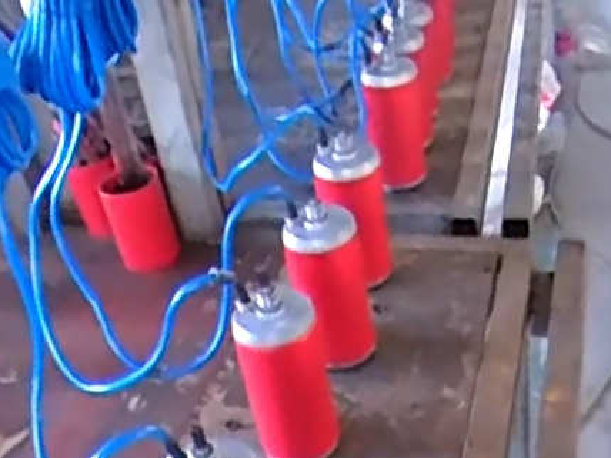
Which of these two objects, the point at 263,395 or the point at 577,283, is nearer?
the point at 263,395

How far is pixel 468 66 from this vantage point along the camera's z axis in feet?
5.26

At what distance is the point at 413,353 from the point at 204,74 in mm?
428

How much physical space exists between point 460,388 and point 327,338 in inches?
5.84

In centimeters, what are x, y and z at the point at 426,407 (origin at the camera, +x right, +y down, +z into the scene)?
(12.2, 18.1, 90.4)

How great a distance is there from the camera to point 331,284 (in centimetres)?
97.2

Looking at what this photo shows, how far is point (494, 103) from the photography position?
56.90 inches

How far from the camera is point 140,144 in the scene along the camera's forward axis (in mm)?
1140

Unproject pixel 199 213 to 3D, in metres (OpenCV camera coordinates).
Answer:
(-0.138, -0.020, 1.181)

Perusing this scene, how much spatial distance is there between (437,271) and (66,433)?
462 mm

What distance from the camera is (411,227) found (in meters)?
1.18

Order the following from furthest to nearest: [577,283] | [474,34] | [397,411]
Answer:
1. [474,34]
2. [577,283]
3. [397,411]

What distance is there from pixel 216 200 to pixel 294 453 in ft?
1.39

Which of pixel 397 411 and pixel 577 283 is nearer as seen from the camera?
pixel 397 411

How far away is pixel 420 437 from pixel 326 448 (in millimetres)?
96

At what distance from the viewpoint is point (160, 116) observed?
1.11m

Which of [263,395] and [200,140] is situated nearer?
[263,395]

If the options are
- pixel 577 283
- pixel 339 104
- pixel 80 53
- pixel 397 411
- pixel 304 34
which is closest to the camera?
pixel 80 53

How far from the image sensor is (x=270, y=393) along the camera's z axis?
2.682ft

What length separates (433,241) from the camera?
1127 millimetres

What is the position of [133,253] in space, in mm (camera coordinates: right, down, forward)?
(-220, 31, 1163)

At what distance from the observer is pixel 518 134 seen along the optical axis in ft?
4.40

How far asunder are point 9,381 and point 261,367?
393 mm
